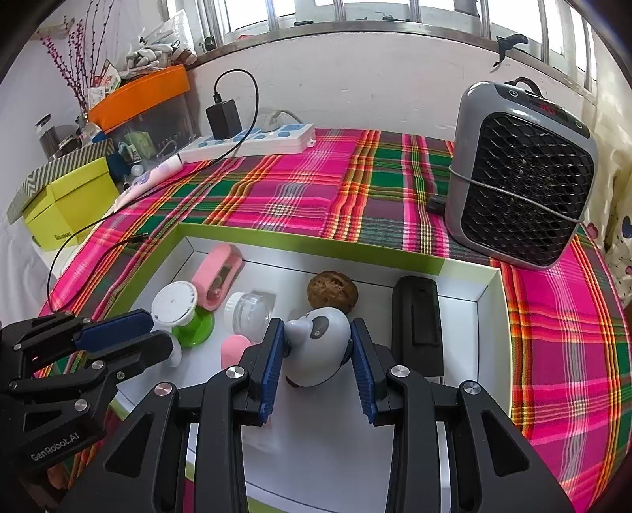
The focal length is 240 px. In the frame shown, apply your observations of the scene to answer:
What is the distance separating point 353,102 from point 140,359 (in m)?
0.50

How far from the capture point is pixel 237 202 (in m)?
0.25

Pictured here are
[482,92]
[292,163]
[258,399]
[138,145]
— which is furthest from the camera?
[138,145]

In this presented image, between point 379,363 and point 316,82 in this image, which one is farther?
point 316,82

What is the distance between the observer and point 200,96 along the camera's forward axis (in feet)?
1.47

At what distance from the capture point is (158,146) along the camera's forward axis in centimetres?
41.9

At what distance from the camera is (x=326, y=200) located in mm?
229

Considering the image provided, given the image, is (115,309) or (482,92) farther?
(115,309)

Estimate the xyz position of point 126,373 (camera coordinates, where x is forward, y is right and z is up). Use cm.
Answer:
(8.6, -9.4, -5.5)

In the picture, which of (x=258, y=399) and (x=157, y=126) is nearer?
(x=258, y=399)

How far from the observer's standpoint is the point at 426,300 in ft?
0.40

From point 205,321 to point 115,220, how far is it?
304 mm

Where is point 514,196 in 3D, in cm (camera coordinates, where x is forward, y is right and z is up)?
(11.3, 13.0, 4.4)

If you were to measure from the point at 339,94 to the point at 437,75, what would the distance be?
0.20 m

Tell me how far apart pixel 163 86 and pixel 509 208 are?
1.954 feet

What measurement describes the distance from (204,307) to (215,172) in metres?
0.25

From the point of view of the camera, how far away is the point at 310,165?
0.29m

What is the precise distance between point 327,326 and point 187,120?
612mm

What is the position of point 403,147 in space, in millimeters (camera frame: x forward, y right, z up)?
(313, 131, 172)

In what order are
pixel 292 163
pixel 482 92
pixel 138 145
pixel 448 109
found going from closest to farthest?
1. pixel 482 92
2. pixel 292 163
3. pixel 448 109
4. pixel 138 145

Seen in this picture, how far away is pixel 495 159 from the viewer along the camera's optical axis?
10.8 centimetres

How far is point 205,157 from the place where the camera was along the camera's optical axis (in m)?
0.37

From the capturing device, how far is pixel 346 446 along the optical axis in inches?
3.78
